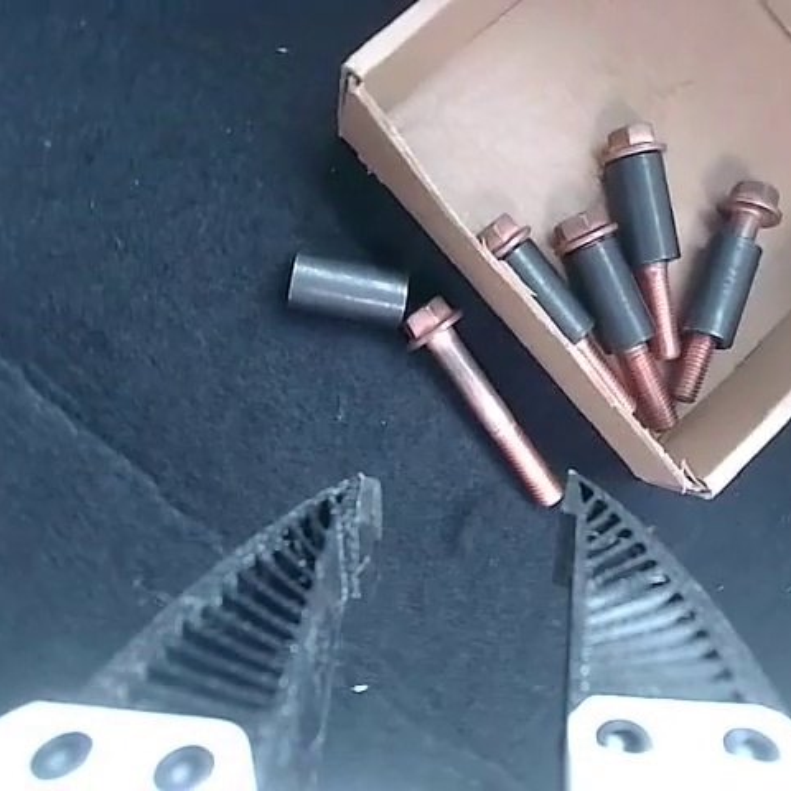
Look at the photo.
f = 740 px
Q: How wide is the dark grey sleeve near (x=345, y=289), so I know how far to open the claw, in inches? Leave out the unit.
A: 0.7
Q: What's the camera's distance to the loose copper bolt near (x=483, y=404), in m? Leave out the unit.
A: 0.233
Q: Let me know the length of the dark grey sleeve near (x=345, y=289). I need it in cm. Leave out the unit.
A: 3.5
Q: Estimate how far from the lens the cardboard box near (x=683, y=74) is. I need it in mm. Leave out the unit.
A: 252
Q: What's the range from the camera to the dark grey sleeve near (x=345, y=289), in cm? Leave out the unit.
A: 22.0
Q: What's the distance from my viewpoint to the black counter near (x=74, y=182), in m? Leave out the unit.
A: 0.221
